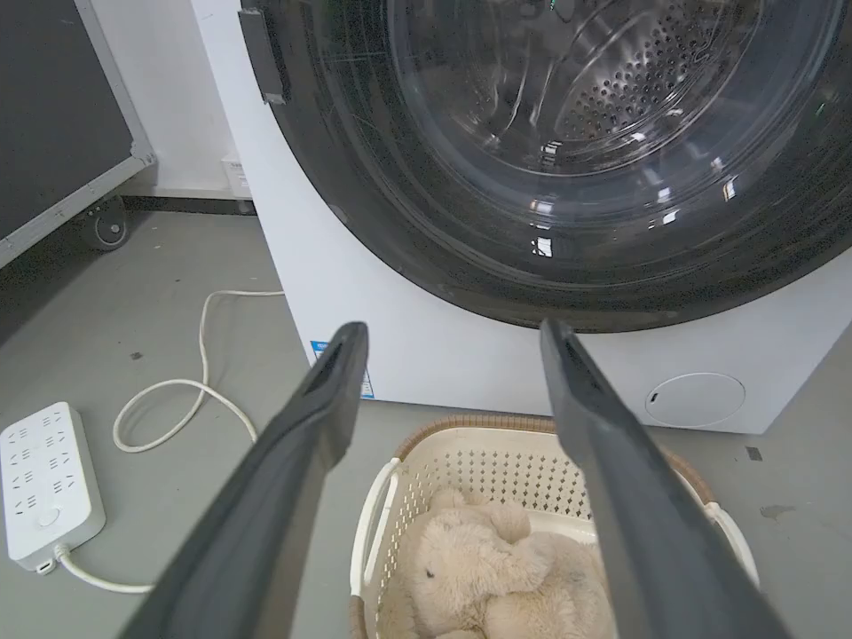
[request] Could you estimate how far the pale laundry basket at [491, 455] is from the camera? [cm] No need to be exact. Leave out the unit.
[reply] 47
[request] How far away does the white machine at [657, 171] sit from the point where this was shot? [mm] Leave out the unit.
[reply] 380
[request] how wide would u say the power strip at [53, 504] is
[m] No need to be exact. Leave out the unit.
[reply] 0.11
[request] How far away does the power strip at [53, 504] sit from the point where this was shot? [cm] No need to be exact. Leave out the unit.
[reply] 51
